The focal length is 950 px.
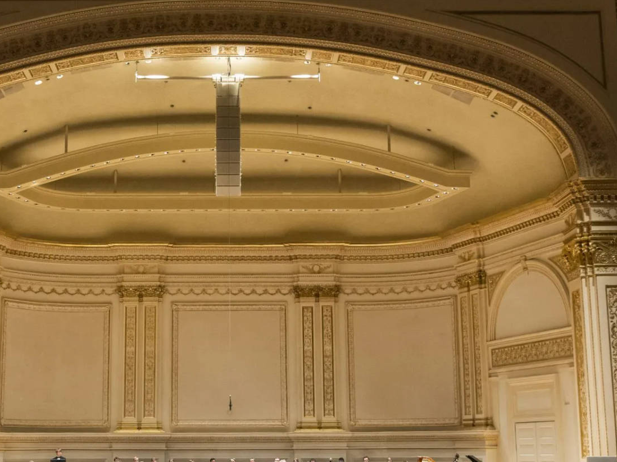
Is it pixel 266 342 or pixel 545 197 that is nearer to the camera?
pixel 545 197

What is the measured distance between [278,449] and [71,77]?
367 inches

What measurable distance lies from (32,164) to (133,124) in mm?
2480

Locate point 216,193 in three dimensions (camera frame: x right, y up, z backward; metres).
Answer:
(-1.65, 0.67, -17.00)

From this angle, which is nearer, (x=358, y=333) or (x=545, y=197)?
(x=545, y=197)

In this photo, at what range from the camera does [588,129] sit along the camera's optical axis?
1597 centimetres

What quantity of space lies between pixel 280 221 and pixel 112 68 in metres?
6.48

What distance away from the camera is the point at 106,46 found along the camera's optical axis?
15.6 meters

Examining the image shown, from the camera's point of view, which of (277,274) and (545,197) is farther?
(277,274)

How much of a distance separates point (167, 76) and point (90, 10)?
1637 millimetres

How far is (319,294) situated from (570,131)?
7.99 meters

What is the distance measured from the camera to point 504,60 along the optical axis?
16152 mm

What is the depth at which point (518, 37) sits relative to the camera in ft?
52.7

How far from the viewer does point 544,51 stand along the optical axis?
16052 millimetres

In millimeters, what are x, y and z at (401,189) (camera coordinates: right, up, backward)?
(2073, 928, -21756)

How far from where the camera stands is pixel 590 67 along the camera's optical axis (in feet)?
52.9

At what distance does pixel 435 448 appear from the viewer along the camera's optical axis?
20846 millimetres

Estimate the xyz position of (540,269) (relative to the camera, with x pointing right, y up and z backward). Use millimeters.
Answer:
(4539, -771, -19177)

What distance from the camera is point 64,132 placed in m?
20.2

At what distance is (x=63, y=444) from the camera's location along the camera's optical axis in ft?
67.1

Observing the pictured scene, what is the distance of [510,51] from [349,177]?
22.6ft
